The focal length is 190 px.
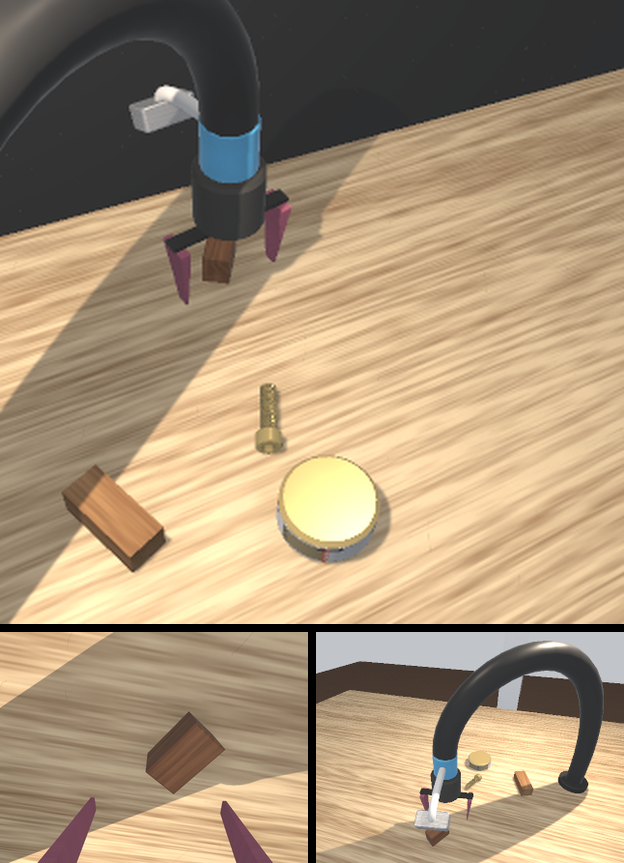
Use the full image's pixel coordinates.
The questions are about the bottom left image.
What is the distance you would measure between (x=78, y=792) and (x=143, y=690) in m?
0.116

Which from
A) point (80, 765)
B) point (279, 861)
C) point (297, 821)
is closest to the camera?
point (80, 765)

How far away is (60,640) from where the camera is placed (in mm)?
138

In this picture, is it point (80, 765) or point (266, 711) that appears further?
point (80, 765)

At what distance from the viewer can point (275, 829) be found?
0.203 metres

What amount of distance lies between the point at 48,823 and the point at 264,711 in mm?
236

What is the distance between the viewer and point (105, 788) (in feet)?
0.609

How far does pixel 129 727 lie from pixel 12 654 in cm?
10.1

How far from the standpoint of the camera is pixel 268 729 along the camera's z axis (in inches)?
6.33

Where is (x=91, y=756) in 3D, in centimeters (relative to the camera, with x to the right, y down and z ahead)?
(-5.7, 0.8, 17.2)

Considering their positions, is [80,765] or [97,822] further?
[97,822]

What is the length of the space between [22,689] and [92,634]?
7.1 cm

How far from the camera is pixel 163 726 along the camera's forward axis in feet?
0.527

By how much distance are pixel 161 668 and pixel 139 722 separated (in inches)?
1.80

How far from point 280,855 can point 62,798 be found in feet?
0.812

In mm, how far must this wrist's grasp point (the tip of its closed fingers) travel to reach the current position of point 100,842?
103

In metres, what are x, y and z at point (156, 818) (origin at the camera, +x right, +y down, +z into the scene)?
(0.003, 0.074, 0.199)

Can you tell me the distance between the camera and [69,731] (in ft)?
0.537

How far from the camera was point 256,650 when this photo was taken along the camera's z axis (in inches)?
5.44

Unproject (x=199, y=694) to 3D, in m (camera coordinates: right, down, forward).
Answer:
(0.036, -0.042, 0.151)

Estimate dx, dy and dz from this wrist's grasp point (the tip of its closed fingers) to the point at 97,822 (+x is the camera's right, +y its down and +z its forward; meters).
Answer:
(-0.063, 0.033, 0.046)

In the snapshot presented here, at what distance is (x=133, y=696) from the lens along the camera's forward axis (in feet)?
0.498

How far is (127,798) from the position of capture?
19.0cm

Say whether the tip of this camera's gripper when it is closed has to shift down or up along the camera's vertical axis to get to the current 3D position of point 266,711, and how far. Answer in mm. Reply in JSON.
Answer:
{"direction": "up", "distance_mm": 76}

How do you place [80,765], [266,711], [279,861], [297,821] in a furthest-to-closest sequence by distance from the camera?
1. [279,861]
2. [297,821]
3. [80,765]
4. [266,711]

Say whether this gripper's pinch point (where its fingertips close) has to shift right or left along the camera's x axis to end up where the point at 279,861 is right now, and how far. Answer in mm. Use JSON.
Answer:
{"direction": "right", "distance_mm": 142}
